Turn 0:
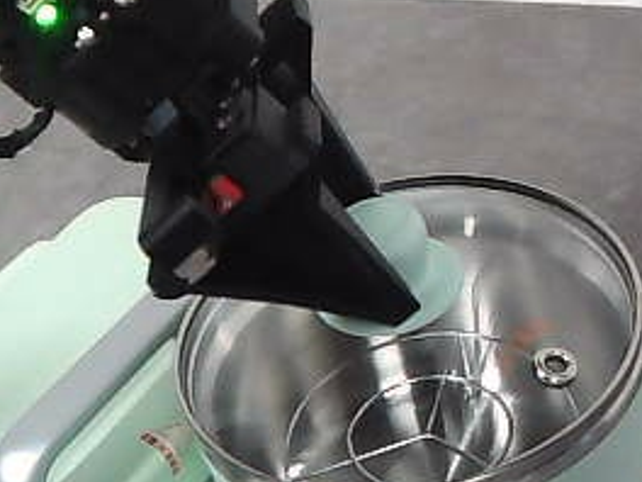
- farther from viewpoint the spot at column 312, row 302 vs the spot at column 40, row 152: the spot at column 40, row 152
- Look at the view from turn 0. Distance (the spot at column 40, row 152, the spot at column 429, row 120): 0.305 metres
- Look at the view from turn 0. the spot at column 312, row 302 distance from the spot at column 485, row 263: 0.081 metres
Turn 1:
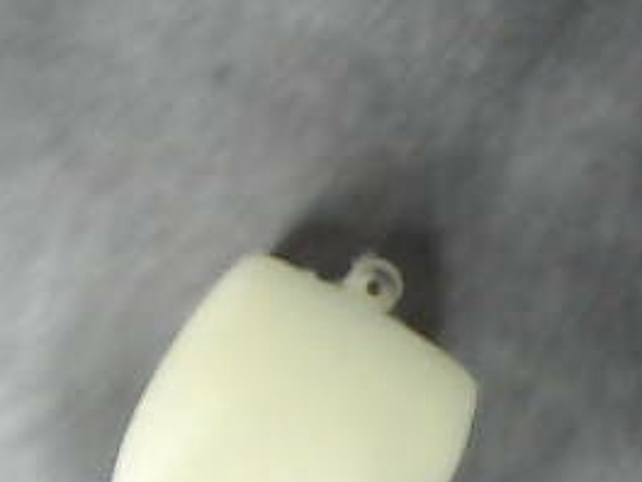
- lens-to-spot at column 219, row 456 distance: 0.105 metres
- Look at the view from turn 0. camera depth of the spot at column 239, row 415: 0.375 metres
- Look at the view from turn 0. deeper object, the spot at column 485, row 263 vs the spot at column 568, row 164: the spot at column 568, row 164
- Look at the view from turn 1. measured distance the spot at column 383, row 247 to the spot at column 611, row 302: 0.029 metres
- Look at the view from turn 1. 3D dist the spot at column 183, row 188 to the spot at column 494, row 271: 0.041 metres
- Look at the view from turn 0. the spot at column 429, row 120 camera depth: 0.739 metres
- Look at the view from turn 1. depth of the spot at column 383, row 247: 0.140 metres
